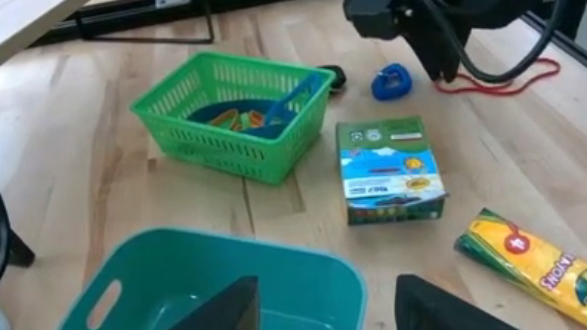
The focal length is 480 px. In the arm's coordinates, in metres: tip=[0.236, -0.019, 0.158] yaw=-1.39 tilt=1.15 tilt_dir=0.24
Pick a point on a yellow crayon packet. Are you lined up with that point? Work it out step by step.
Yellow crayon packet: pixel (583, 290)
Spot straight below the gripper: below the image
Offset right in the image ≈ 0.146 m
Offset up in the image ≈ 0.102 m
Image right, in the arm's axes = (cos(yaw), sin(yaw)) = (cos(-1.39), sin(-1.39)) = (0.180, -0.984)
Image up, in the arm's axes = (-sin(yaw), cos(yaw)) = (0.984, 0.180)
Move = offset right · image right + offset up · image up = 0.146 · (0.180, -0.984) + 0.102 · (0.984, 0.180) = (0.127, -0.125) m
Goal = tip + move = (0.236, -0.019) + (0.127, -0.125) = (0.363, -0.144) m
Length of the move = √(0.127² + (-0.125)²) = 0.178 m
Lined up (within 0.02 m)? 0.178 ≥ 0.02, so no
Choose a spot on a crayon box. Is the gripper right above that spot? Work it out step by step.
Crayon box: pixel (392, 184)
Spot straight below the gripper: below the image
Offset right in the image ≈ 0.049 m
Offset up in the image ≈ 0.200 m
Image right, in the arm's axes = (cos(yaw), sin(yaw)) = (cos(-1.39), sin(-1.39)) = (0.180, -0.984)
Image up, in the arm's axes = (-sin(yaw), cos(yaw)) = (0.984, 0.180)
Move = offset right · image right + offset up · image up = 0.049 · (0.180, -0.984) + 0.200 · (0.984, 0.180) = (0.206, -0.012) m
Goal = tip + move = (0.236, -0.019) + (0.206, -0.012) = (0.442, -0.031) m
Length of the move = √(0.206² + (-0.012)²) = 0.206 m
Lined up (within 0.02 m)? 0.206 ≥ 0.02, so no
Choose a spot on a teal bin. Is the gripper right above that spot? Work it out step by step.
Teal bin: pixel (172, 265)
Spot straight below the gripper: below the image
Offset right in the image ≈ -0.102 m
Offset up in the image ≈ 0.131 m
Image right, in the arm's axes = (cos(yaw), sin(yaw)) = (cos(-1.39), sin(-1.39)) = (0.180, -0.984)
Image up, in the arm's axes = (-sin(yaw), cos(yaw)) = (0.984, 0.180)
Move = offset right · image right + offset up · image up = -0.102 · (0.180, -0.984) + 0.131 · (0.984, 0.180) = (0.111, 0.124) m
Goal = tip + move = (0.236, -0.019) + (0.111, 0.124) = (0.347, 0.105) m
Length of the move = √(0.111² + 0.124²) = 0.166 m
Lined up (within 0.02 m)? 0.166 ≥ 0.02, so no
